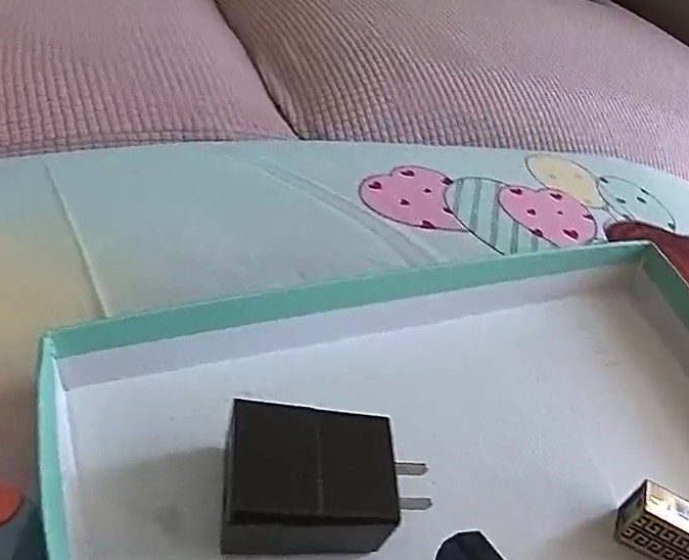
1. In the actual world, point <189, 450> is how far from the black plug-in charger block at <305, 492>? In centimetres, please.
5.3
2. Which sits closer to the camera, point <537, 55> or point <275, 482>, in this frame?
point <275, 482>
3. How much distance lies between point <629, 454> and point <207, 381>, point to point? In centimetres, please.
17.8
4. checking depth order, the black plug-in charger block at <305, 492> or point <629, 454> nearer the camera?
black plug-in charger block at <305, 492>
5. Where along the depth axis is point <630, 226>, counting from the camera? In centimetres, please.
36.6
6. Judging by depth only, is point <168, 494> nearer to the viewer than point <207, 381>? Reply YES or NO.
YES
